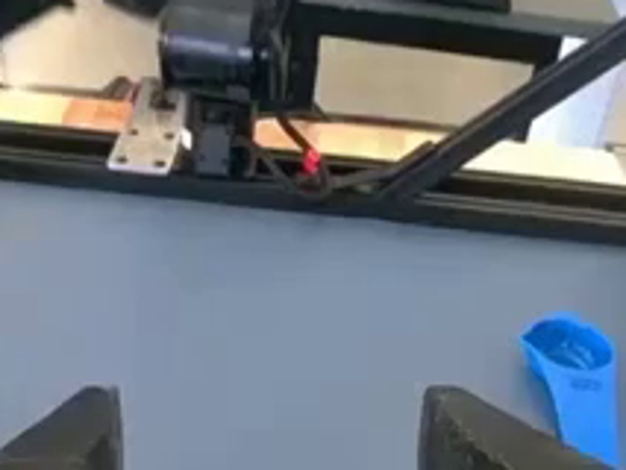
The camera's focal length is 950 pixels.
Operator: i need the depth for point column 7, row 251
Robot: 67.3 cm.
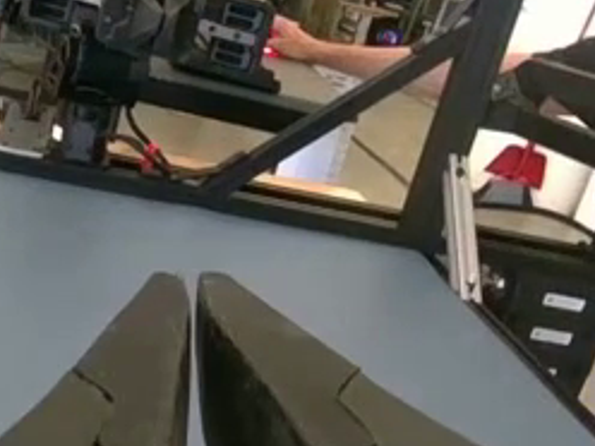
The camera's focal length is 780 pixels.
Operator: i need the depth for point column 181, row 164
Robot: 86.7 cm.
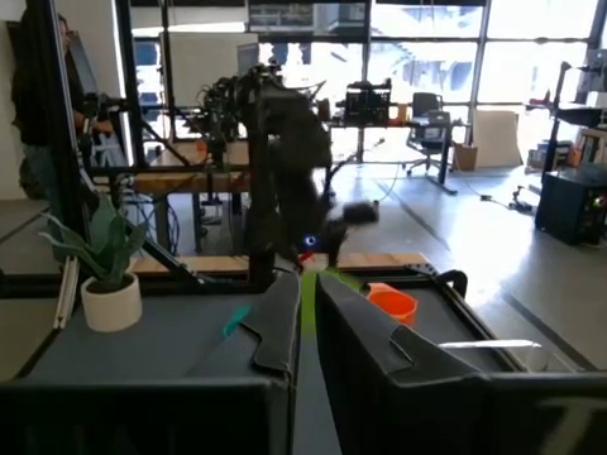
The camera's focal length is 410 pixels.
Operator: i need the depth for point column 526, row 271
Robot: 278.1 cm.
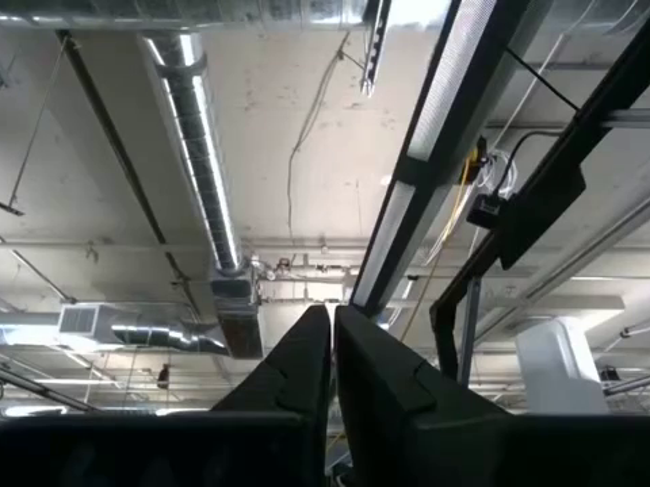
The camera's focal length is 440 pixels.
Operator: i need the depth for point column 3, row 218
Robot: 193.5 cm.
